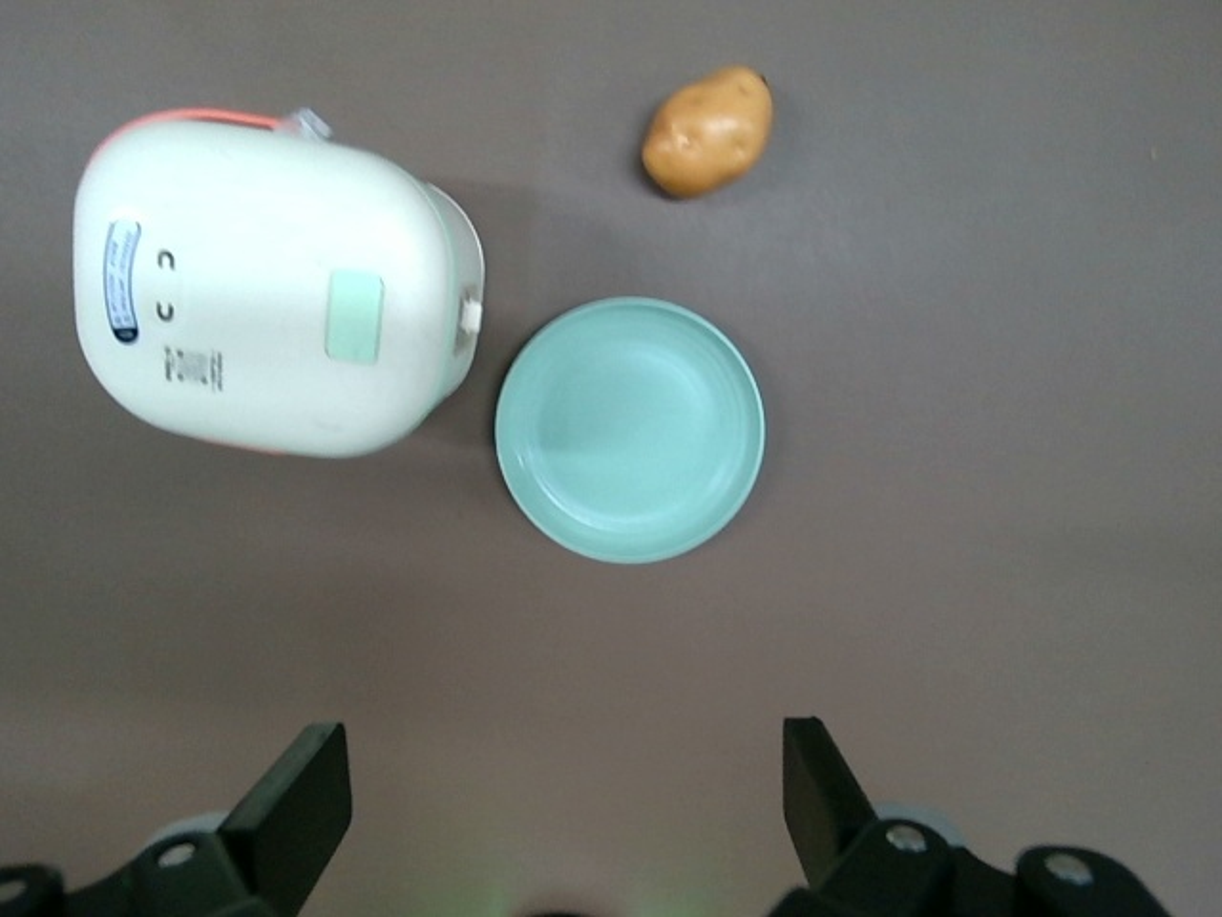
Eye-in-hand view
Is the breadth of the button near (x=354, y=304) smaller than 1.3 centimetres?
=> nope
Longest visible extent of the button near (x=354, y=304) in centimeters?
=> 4.6 centimetres
